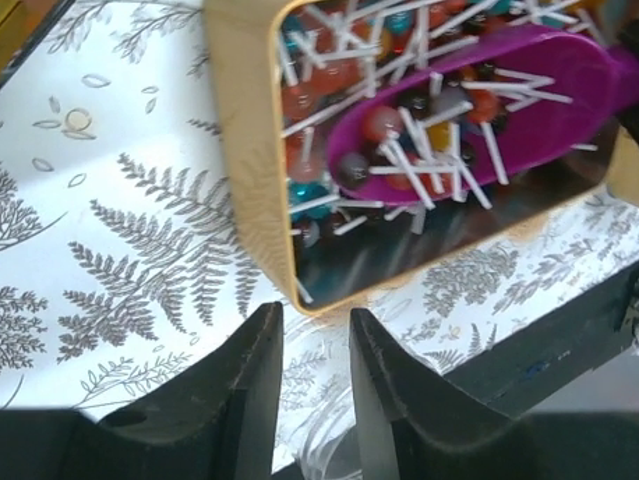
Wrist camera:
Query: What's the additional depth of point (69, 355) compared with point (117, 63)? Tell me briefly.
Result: The gap is 1.6 in.
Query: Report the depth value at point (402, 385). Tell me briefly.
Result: Maybe 3.5 in.
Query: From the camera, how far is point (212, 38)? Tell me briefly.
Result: It's roughly 7.3 in from the lens.
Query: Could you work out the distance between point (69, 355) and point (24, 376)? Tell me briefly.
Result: My estimate is 0.7 in.
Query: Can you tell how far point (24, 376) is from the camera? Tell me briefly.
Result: Roughly 8.4 in.
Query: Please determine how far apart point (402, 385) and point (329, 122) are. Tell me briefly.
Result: 5.6 in
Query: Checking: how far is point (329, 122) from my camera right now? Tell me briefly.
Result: 8.4 in or so.
